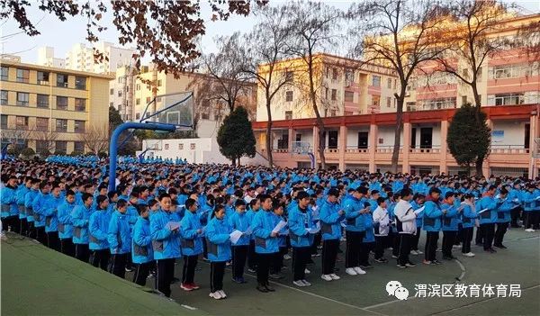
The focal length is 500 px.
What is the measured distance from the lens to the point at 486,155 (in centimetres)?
2803

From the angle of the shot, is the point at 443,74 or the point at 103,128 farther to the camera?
the point at 103,128

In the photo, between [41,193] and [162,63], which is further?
[41,193]

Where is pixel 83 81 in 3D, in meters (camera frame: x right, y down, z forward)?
(-21.38, -8.76, 57.19)

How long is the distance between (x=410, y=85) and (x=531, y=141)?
14.9 metres

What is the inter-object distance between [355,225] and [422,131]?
94.3ft

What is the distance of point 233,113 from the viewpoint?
126ft

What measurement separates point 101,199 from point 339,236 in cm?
419

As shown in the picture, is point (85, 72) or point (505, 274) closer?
point (505, 274)

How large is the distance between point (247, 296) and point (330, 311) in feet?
4.66

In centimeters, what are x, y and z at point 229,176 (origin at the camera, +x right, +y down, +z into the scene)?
(-163, 75, 1984)

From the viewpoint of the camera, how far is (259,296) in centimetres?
782

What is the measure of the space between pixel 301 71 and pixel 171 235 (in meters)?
28.3

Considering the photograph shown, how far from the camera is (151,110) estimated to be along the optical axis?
18.7 metres

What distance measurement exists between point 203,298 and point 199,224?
1.14 meters

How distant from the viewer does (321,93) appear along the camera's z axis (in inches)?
1410

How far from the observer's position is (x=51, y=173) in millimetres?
15602

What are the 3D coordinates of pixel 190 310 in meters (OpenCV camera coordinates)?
(-0.79, 1.51, 4.95)

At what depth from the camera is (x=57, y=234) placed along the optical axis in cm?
969

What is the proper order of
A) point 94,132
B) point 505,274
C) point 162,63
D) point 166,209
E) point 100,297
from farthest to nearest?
1. point 94,132
2. point 505,274
3. point 166,209
4. point 162,63
5. point 100,297

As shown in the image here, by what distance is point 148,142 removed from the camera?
50.2 metres

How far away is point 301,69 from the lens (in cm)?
3394

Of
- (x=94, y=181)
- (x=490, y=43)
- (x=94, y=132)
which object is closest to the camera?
(x=94, y=181)
